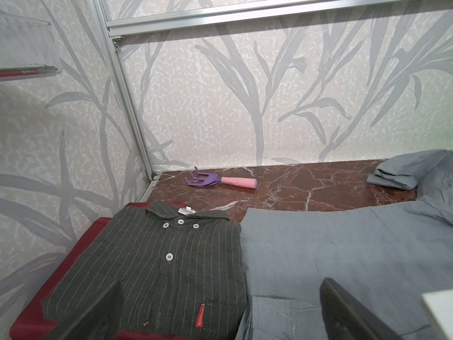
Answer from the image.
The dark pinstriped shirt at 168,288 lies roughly 8.6 inches from the fingertips.
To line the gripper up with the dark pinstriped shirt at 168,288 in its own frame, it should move 2.8 inches left and 6.5 inches down.
